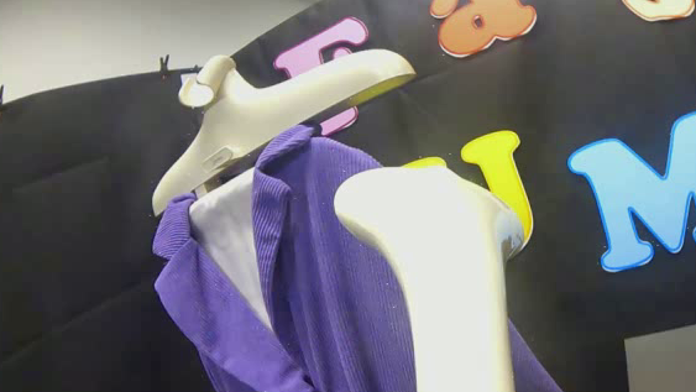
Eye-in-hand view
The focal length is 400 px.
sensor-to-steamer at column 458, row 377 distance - 104 mm
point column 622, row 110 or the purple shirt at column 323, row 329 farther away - point column 622, row 110
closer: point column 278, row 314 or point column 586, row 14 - point column 278, row 314
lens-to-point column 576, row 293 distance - 728 mm
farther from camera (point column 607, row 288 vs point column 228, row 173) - point column 607, row 288
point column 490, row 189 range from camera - 826 mm
